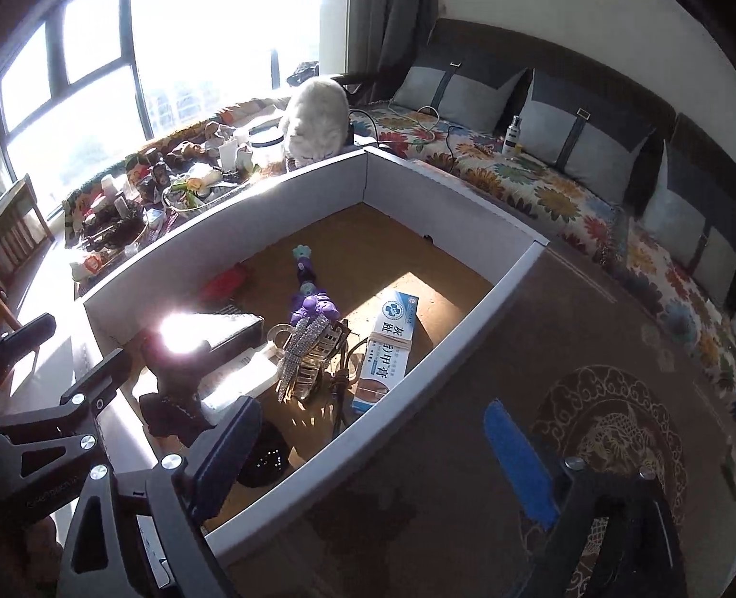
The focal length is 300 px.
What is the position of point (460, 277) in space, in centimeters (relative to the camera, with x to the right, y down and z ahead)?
(12.3, -3.0, 38.2)

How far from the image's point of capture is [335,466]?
14.7 cm

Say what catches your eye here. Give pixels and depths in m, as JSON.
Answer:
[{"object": "ointment box", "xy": [389, 343], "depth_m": 0.284}]

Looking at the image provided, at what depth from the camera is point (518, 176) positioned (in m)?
0.797

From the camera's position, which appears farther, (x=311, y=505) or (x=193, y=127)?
(x=193, y=127)

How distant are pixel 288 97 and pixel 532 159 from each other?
1070mm

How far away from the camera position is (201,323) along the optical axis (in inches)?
10.28

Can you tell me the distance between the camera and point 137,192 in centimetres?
70.1

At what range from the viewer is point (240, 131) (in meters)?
0.737

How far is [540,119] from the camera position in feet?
2.854

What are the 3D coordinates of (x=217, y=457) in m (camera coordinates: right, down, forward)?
(-0.045, 0.046, 0.070)

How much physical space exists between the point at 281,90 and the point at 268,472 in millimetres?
1544

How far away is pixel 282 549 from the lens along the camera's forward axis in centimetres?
17.6

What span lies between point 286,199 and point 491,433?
0.373 meters

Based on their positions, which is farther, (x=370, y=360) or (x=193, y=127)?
(x=193, y=127)

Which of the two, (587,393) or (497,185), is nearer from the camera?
(587,393)

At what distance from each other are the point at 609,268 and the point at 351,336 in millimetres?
738

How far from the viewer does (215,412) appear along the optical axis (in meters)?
0.206
